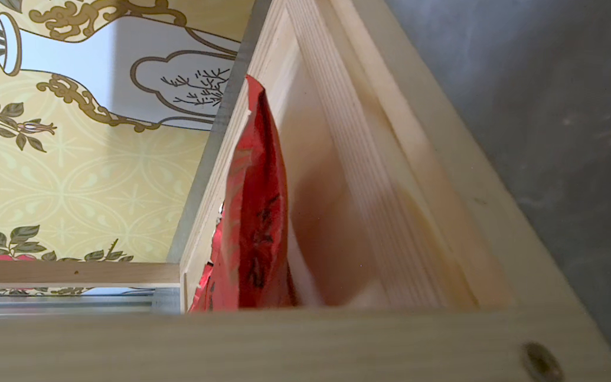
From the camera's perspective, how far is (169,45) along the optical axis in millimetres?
356

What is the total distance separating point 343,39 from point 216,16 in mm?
244

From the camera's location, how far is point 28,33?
310mm

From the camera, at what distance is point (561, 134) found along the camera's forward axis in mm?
100

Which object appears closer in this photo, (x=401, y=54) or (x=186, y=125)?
(x=401, y=54)

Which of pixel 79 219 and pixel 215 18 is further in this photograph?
pixel 79 219

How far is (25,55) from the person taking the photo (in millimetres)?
325

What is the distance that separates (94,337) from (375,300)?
84 millimetres

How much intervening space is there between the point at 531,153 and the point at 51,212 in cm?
58.3

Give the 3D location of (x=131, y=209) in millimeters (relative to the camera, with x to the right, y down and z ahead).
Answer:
(-251, 25, 547)

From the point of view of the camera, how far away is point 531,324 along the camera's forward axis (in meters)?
0.084

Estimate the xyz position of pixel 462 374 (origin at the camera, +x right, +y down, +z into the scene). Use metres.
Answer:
(0.024, 0.026, 0.072)

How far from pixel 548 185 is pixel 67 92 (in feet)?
1.353

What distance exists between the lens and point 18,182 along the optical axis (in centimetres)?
45.4

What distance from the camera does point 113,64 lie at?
357mm

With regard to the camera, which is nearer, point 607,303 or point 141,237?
point 607,303

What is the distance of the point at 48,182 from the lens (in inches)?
18.36
